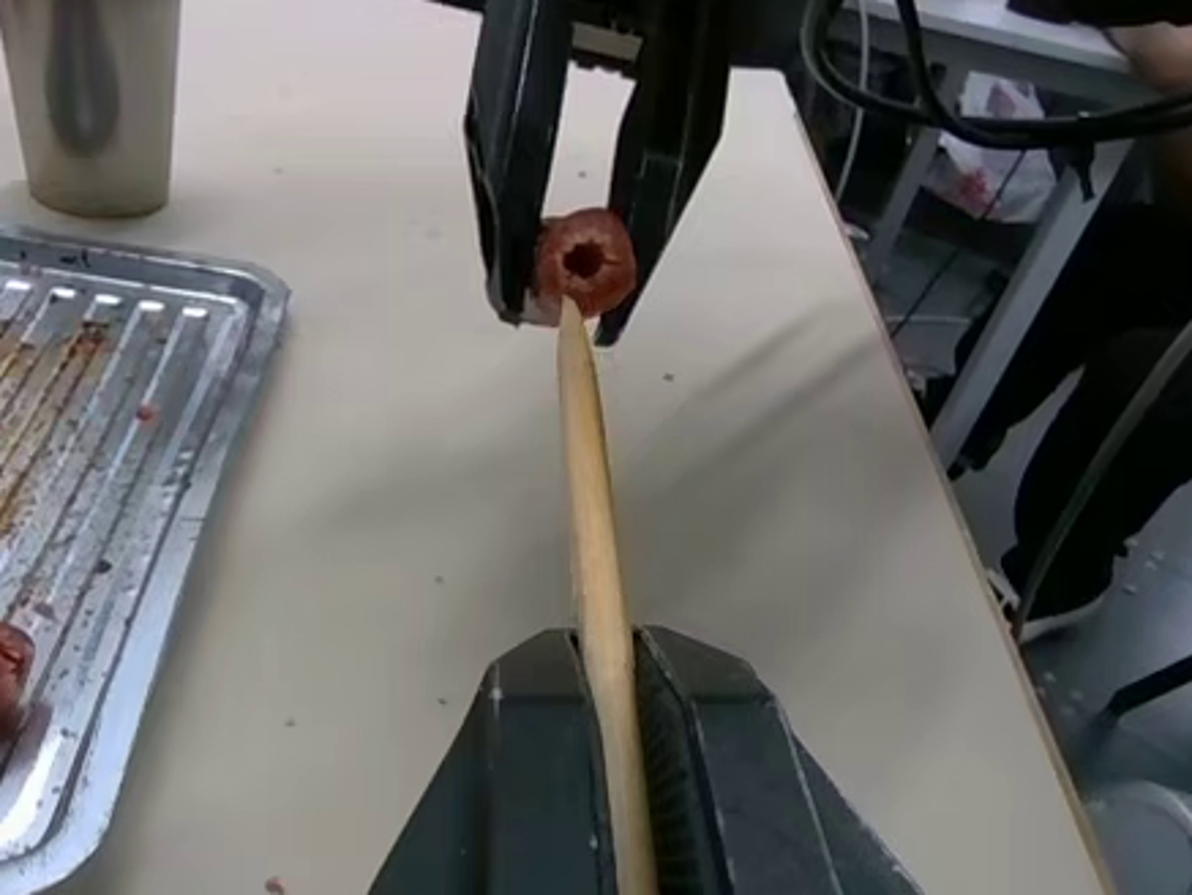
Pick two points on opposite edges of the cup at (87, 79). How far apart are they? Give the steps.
Real span: about 5.3 cm
Edges: (9, 79), (175, 79)
Span in the image = 175 - 9 = 166 px
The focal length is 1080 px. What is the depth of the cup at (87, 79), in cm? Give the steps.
Depth = focal length * real span / span in the image = 1080 * 5.3 / 166 = 34.5 cm
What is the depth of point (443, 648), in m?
0.24
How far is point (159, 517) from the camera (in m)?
0.24
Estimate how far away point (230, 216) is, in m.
0.39
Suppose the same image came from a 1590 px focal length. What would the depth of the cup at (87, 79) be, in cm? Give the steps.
Depth = focal length * real span / span in the image = 1590 * 5.3 / 166 = 50.8 cm
